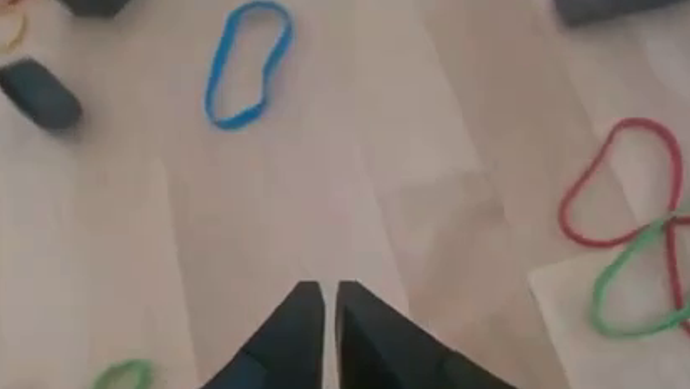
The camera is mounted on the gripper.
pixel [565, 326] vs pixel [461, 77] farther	pixel [461, 77]
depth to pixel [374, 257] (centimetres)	23.3
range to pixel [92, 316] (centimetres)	23.3
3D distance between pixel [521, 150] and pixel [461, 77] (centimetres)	4.4
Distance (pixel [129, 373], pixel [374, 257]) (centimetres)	11.7
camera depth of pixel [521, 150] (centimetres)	24.5
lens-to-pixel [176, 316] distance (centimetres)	23.0
